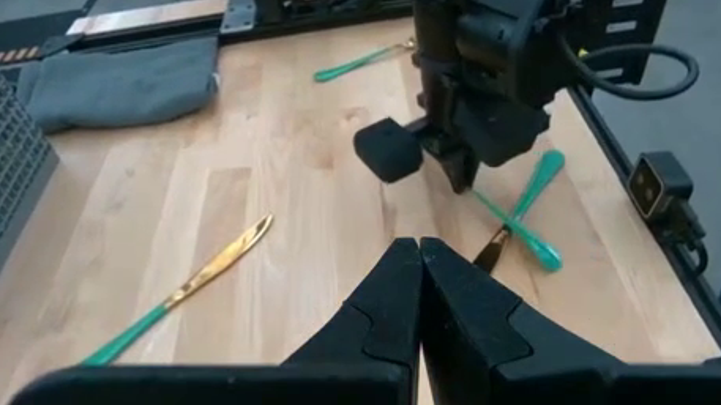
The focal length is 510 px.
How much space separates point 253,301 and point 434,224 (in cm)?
18.0

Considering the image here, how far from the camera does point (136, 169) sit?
23.69 inches

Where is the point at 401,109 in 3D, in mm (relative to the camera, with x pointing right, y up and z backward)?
(49, 112, -608)

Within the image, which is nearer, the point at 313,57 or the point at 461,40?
the point at 461,40

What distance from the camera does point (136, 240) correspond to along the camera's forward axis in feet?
1.723

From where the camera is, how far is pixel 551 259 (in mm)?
435

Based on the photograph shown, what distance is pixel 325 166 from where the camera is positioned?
0.560 m

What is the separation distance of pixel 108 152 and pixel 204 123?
121 millimetres

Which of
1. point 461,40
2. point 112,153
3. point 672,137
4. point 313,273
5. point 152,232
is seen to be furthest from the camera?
point 672,137

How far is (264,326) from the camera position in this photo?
437 mm

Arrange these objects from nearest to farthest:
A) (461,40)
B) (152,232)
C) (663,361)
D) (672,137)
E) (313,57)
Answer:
(461,40)
(663,361)
(152,232)
(313,57)
(672,137)

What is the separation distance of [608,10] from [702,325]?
550 mm

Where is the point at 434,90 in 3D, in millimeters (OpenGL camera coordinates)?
(60, 90, -407)

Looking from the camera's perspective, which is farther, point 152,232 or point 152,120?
point 152,120

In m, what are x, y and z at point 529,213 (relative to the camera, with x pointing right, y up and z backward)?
(0.158, -0.010, -0.477)

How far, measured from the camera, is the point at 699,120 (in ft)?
5.472

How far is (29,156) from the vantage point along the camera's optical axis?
576 millimetres

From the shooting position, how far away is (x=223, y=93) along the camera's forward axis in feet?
2.241

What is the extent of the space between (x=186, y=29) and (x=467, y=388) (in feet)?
2.755

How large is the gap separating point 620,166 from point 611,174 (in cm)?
1.5

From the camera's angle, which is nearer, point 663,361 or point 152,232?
point 663,361

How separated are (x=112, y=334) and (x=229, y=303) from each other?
0.105 metres

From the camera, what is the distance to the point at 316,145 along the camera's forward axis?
0.585m
